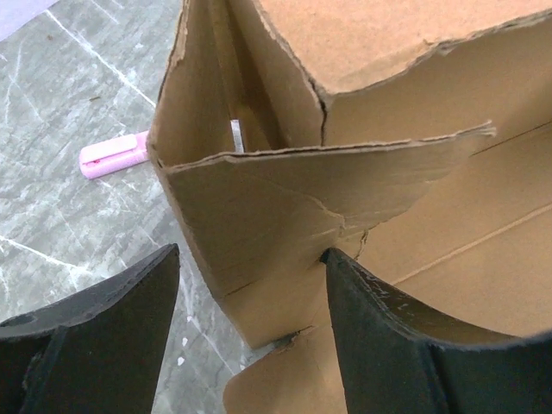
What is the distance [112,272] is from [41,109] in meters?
0.177

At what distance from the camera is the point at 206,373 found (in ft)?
0.676

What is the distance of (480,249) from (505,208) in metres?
0.038

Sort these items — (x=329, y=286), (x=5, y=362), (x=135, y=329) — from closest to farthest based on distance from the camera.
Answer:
(x=5, y=362)
(x=135, y=329)
(x=329, y=286)

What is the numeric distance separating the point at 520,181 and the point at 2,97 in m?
0.427

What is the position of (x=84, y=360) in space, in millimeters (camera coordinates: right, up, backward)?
(-36, -29, -69)

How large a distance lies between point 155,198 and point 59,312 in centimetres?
19.2

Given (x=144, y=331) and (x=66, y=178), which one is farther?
(x=66, y=178)

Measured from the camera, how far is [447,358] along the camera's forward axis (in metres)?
0.049

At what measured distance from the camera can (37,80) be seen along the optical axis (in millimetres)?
334

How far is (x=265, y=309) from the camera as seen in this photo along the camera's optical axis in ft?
0.531

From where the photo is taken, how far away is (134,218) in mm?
258

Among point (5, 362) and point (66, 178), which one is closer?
point (5, 362)

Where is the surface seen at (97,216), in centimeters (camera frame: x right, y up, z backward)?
(-12.6, -0.6, -25.9)

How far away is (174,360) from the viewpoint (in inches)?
8.25

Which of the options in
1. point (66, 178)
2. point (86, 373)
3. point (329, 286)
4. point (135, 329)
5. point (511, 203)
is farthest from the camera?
point (66, 178)

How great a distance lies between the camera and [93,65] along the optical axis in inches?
13.46

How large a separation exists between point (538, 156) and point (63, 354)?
314 millimetres

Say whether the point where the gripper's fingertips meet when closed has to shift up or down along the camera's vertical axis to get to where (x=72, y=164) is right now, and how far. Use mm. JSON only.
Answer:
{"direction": "up", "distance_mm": 51}

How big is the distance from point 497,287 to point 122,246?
23.9 centimetres

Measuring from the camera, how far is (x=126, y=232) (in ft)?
0.827

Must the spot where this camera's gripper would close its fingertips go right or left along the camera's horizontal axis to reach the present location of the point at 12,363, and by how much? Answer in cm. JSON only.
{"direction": "left", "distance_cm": 2.6}

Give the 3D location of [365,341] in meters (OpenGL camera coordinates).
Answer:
(0.021, -0.031, -0.087)

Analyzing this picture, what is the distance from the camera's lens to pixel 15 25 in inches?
14.67

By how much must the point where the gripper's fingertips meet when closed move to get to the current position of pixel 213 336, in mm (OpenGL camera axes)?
(-27, -57, -67)

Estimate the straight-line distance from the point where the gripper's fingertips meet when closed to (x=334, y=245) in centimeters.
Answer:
3.4

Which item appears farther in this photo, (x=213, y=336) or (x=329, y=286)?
(x=213, y=336)
